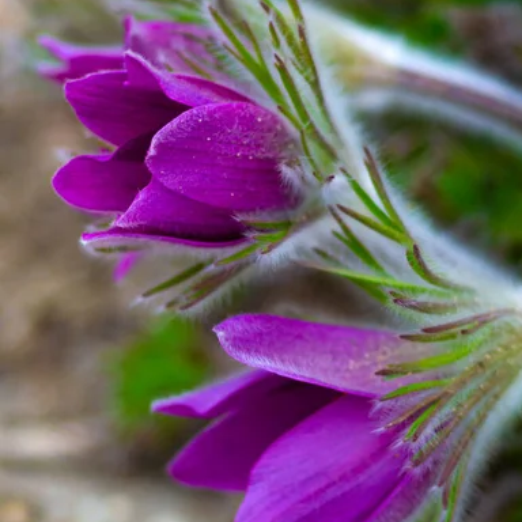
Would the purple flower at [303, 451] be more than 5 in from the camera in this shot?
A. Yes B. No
A
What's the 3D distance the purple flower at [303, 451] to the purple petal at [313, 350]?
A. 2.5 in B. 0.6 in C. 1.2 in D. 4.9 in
B
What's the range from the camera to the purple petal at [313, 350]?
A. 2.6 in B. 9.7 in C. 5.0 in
B
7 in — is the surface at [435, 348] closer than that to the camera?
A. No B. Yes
A
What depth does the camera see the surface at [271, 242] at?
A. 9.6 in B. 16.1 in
A
